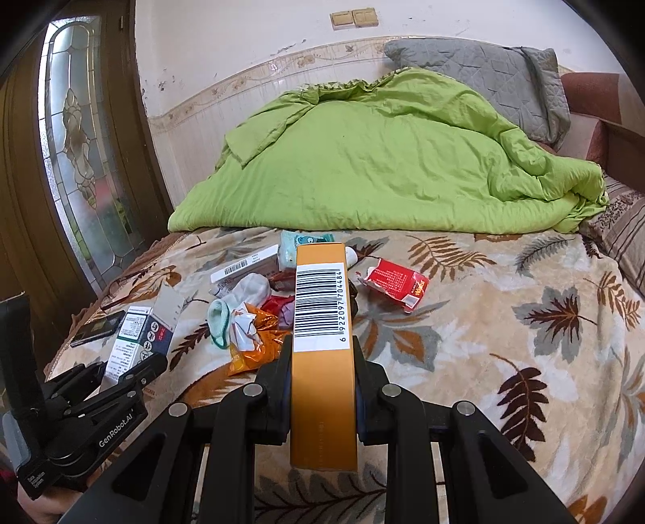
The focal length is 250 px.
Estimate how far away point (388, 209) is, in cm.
48.1
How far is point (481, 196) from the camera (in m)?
0.461
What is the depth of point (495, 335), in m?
0.218
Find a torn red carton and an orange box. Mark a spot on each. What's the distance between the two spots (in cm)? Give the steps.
Torn red carton: pixel (397, 286), depth ≈ 31.5 cm
Orange box: pixel (323, 383), depth ≈ 8.5 cm
Gap across the image ≈ 10.6 cm
Depth gap = 31.5 − 8.5 = 23.0 cm
Total distance = √(gap across the image² + depth gap²) = √(10.6² + 23.0²) = 25.3 cm
